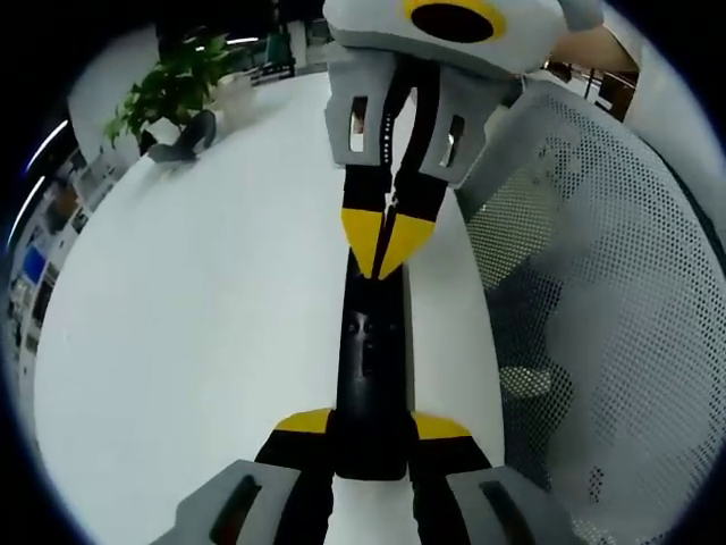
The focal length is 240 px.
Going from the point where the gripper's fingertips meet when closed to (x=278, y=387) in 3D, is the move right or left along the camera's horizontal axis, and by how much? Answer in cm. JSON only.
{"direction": "left", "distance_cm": 6.0}

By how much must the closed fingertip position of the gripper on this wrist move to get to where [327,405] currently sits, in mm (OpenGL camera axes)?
(-27, -19, -8)

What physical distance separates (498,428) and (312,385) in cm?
12.3

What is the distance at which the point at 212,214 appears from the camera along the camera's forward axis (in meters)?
0.227

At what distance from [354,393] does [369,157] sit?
0.392ft

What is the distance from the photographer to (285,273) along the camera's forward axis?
18.2 cm

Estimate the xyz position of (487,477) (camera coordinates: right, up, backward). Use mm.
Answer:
(34, -57, -50)

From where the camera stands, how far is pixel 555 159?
0.444 ft

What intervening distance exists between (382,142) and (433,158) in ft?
0.086

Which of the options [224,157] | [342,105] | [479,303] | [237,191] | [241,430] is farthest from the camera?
[224,157]

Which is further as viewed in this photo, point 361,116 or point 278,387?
point 278,387

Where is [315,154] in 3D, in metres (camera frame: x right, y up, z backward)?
(-0.079, 0.181, -0.278)

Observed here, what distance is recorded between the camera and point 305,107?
0.418 m

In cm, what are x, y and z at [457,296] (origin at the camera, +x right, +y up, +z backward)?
(6.0, -0.5, -16.9)

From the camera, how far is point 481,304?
16.5cm

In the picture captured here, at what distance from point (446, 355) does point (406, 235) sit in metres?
0.080

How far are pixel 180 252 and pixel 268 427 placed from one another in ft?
0.686

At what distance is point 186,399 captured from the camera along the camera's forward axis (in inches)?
4.98

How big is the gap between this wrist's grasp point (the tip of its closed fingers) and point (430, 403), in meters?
0.041

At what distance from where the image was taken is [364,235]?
13.1 cm

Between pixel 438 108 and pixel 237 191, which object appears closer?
pixel 438 108

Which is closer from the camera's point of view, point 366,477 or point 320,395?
point 366,477

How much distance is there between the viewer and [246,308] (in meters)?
0.166

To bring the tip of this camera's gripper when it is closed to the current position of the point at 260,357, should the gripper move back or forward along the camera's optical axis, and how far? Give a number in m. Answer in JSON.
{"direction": "forward", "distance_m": 0.023}

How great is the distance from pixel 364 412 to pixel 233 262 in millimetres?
169

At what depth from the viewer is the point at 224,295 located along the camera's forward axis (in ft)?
0.563

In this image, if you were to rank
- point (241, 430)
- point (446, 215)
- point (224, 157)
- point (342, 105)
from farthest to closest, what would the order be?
point (224, 157), point (446, 215), point (241, 430), point (342, 105)
